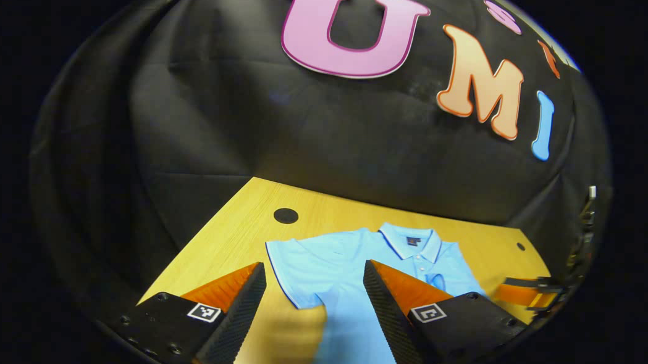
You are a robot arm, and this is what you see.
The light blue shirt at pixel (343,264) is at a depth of 11.6 inches.
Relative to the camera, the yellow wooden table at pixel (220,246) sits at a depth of 10.6 inches.
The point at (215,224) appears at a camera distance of 12.1 inches.
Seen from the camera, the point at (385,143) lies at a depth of 16.5 inches.
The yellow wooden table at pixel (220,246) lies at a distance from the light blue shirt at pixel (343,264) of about 7.9 inches.
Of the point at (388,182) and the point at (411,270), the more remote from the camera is the point at (388,182).
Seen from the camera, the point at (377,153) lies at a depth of 17.0 inches.
